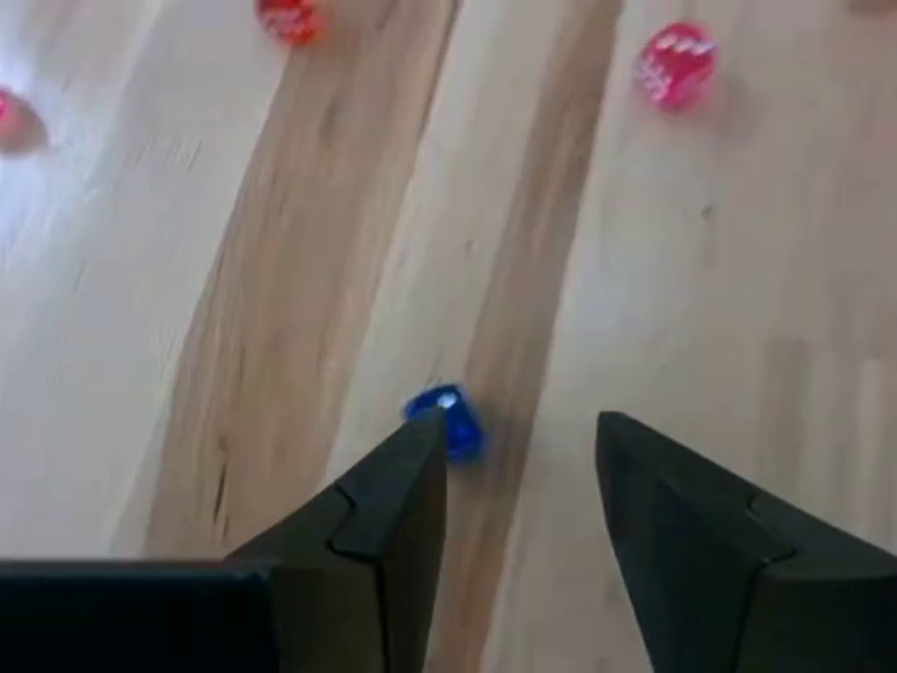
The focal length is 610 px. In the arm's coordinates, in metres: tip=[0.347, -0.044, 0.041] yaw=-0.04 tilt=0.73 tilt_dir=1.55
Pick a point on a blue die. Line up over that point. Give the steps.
Blue die: pixel (464, 430)
Going straight down, the gripper lands at: (513, 474)
Error right in the image ≈ -0.011 m
Error up in the image ≈ 0.009 m
Image right, in the arm's axes = (cos(yaw), sin(yaw)) = (cos(-0.04), sin(-0.04)) = (0.999, -0.040)
Image up, in the arm's axes = (-sin(yaw), cos(yaw)) = (0.040, 0.999)
Move = error right * image right + error up * image up = -0.011 * (0.999, -0.040) + 0.009 * (0.040, 0.999) = (-0.011, 0.009) m
Target = tip + move = (0.347, -0.044) + (-0.011, 0.009) = (0.336, -0.035) m
Length of the move = sqrt((-0.011)^2 + 0.009^2) = 0.014 m
Lined up to begin with (within 0.02 m)? 0.014 < 0.02, so yes
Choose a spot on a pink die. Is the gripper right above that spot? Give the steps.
Pink die: pixel (675, 66)
Going straight down, the gripper lands at: (513, 474)
Error right in the image ≈ 0.041 m
Error up in the image ≈ 0.094 m
Image right, in the arm's axes = (cos(yaw), sin(yaw)) = (cos(-0.04), sin(-0.04)) = (0.999, -0.040)
Image up, in the arm's axes = (-sin(yaw), cos(yaw)) = (0.040, 0.999)
Move = error right * image right + error up * image up = 0.041 * (0.999, -0.040) + 0.094 * (0.040, 0.999) = (0.045, 0.092) m
Target = tip + move = (0.347, -0.044) + (0.045, 0.092) = (0.392, 0.048) m
Length of the move = sqrt(0.045^2 + 0.092^2) = 0.102 m
Lined up (within 0.02 m)? 0.102 >= 0.02, so no
